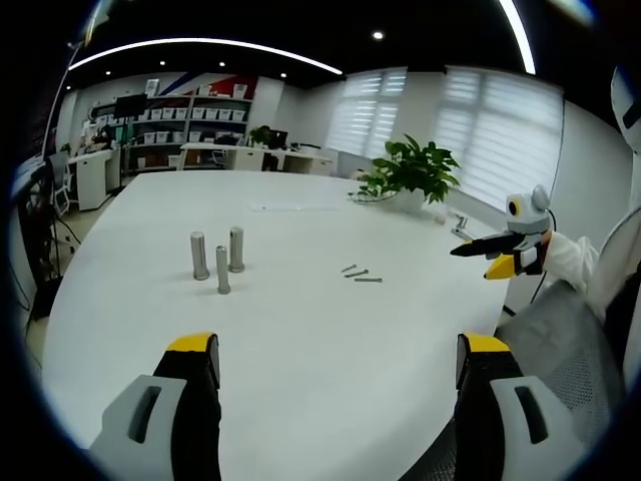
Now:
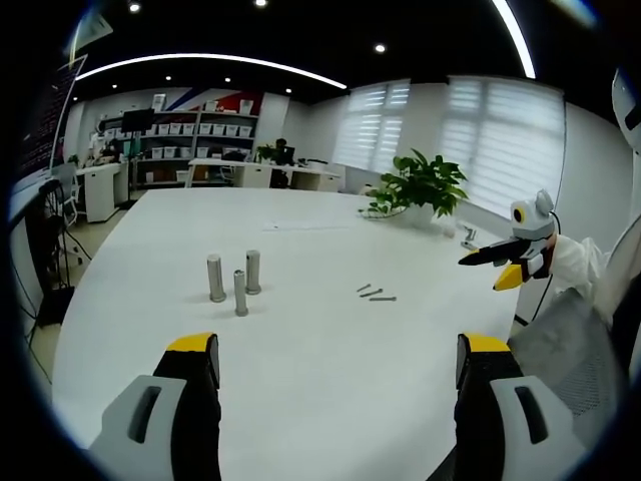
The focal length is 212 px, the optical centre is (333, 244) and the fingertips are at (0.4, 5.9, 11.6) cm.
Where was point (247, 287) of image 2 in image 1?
[231, 264]
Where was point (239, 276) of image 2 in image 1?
[221, 251]
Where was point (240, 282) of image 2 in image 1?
[222, 259]
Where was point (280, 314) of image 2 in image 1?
[264, 292]
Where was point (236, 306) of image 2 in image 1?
[219, 283]
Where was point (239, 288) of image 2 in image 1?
[222, 264]
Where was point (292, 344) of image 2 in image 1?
[275, 323]
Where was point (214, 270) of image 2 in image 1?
[198, 247]
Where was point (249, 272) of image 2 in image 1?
[233, 249]
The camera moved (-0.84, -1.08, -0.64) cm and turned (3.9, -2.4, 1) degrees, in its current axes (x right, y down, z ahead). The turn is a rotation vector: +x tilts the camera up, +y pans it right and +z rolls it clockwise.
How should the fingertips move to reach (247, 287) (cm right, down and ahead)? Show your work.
In image 1: (231, 264)
Lens distortion: small
Without the rotation = (231, 264) rotated by (-3.9, 2.4, -1) degrees = (241, 280)
Disparity in y = 280 - 287 = -7 px, too small to triangulate
Depth by eye ≈ 29.3 cm
Right of the camera ≈ -12.8 cm
Down from the camera ≈ 6.3 cm
Offset = (right, down, depth) - fingertips = (-12.8, 6.3, 29.3) - (0.4, 5.9, 11.6) = (-13.2, 0.4, 17.7) cm
Would the fingertips close on that exact spot? no
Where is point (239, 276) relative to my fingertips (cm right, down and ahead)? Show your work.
In image 1: (221, 251)
Lens distortion: small
Without the rotation = (221, 251) rotated by (-3.9, 2.4, -1) degrees = (232, 267)
Disparity in y = 267 - 276 = -9 px, too small to triangulate
Depth by eye ≈ 23.1 cm
Right of the camera ≈ -11.1 cm
Down from the camera ≈ 3.7 cm
Offset = (right, down, depth) - fingertips = (-11.1, 3.7, 23.1) - (0.4, 5.9, 11.6) = (-11.5, -2.2, 11.5) cm
Would the fingertips close on that exact spot? no
